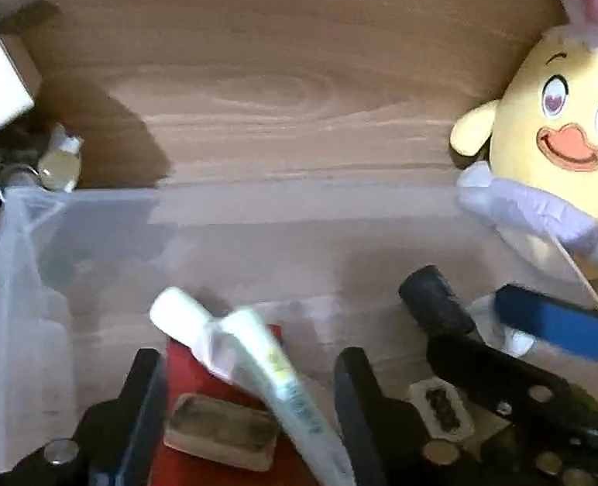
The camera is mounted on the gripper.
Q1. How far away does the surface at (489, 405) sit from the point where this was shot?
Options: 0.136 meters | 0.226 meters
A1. 0.136 meters

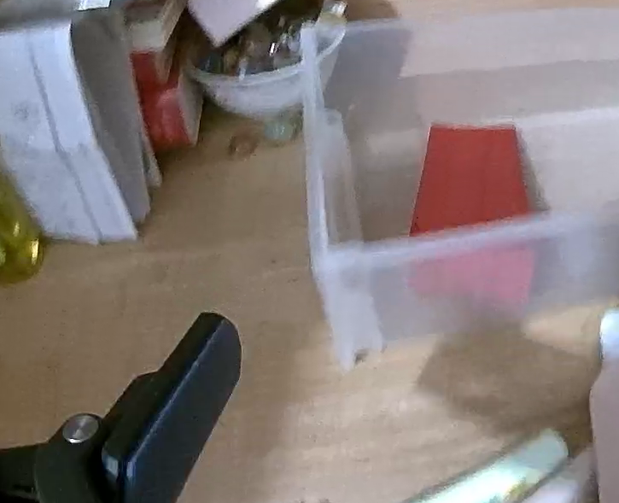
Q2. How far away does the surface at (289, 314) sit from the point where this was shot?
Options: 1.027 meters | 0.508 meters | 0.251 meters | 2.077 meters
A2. 0.251 meters

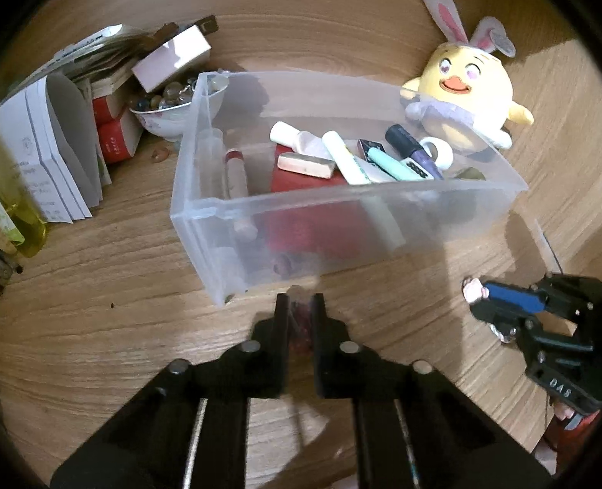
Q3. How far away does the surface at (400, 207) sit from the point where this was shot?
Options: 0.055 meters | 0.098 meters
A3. 0.098 meters

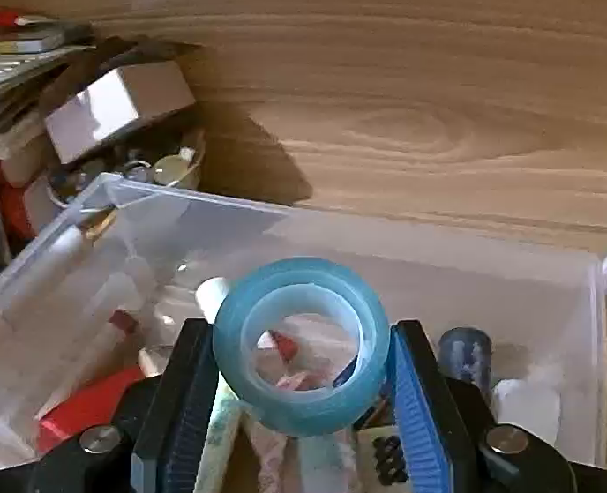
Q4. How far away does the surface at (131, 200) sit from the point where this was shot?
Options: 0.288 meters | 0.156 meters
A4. 0.288 meters

